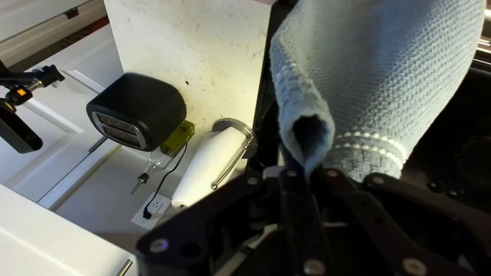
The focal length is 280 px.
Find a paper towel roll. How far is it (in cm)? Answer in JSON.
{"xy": [219, 150], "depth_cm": 83.3}
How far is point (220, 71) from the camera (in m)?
0.770
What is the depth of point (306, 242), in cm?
7.7
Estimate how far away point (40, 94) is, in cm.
113.9
